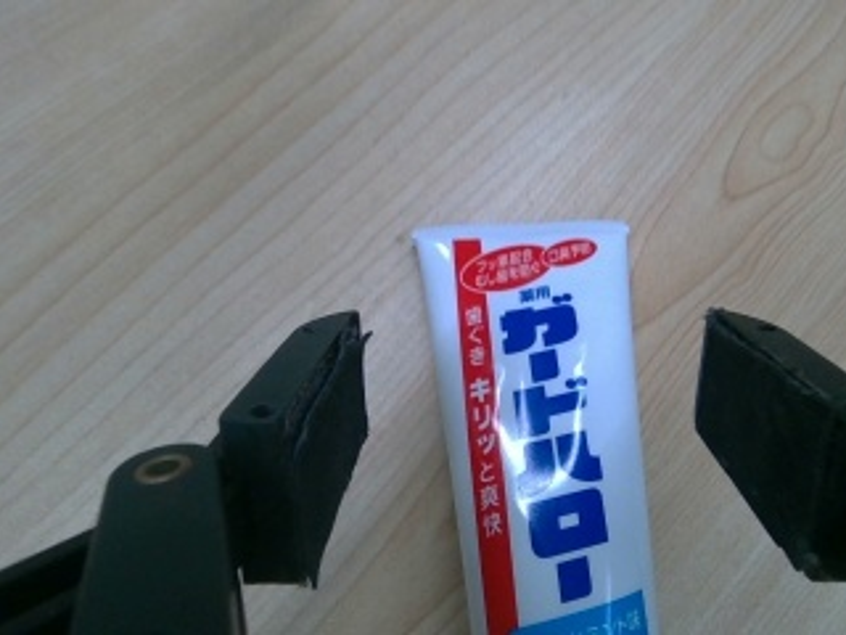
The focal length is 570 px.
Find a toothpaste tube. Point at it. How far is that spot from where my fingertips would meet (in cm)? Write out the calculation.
Where the fingertips would meet: pixel (525, 350), depth ≈ 11.2 cm
Toothpaste tube: pixel (524, 281), depth ≈ 15.0 cm
Forward = object depth − fingertip depth = 15.0 − 11.2 = 3.8 cm
Right of the fingertips ≈ 0.3 cm
Down from the fingertips ≈ -1.6 cm
Distance = √(forward² + right² + down²) = √(3.8² + 0.3² + (-1.6)²) = 4.1 cm
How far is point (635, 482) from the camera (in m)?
0.134
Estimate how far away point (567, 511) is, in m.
0.126
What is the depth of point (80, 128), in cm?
16.7
